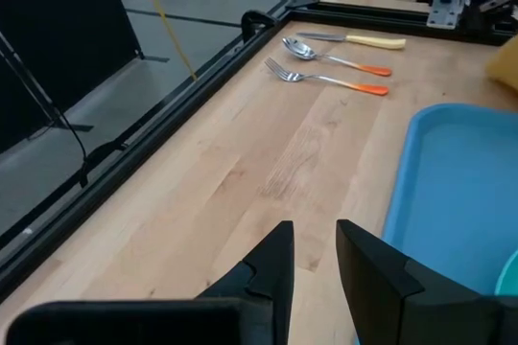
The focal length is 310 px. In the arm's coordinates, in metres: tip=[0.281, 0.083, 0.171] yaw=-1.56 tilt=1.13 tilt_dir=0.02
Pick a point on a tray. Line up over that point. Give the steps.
Tray: at (492, 181)
Spot straight below the gripper: below the picture
Gap right in the picture ≈ 0.223 m
Gap up in the picture ≈ 0.178 m
Picture right, in the arm's axes = (cos(yaw), sin(yaw)) = (cos(-1.56), sin(-1.56)) = (0.011, -1.000)
Picture up, in the arm's axes = (-sin(yaw), cos(yaw)) = (1.000, 0.011)
Move = gap right · picture right + gap up · picture up = 0.223 · (0.011, -1.000) + 0.178 · (1.000, 0.011) = (0.180, -0.221) m
New position = tip + move = (0.281, 0.083) + (0.180, -0.221) = (0.461, -0.138) m
Length of the move = √(0.180² + (-0.221)²) = 0.285 m
Lined up before the move (within 0.02 m)? 0.285 ≥ 0.02, so no
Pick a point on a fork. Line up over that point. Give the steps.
Fork: at (292, 77)
Spot straight below the gripper: below the picture
Gap right in the picture ≈ 0.002 m
Gap up in the picture ≈ 0.420 m
Picture right, in the arm's axes = (cos(yaw), sin(yaw)) = (cos(-1.56), sin(-1.56)) = (0.011, -1.000)
Picture up, in the arm's axes = (-sin(yaw), cos(yaw)) = (1.000, 0.011)
Move = gap right · picture right + gap up · picture up = 0.002 · (0.011, -1.000) + 0.420 · (1.000, 0.011) = (0.420, 0.003) m
New position = tip + move = (0.281, 0.083) + (0.420, 0.003) = (0.701, 0.086) m
Length of the move = √(0.420² + 0.003²) = 0.420 m
Lined up before the move (within 0.02 m)? 0.420 ≥ 0.02, so no
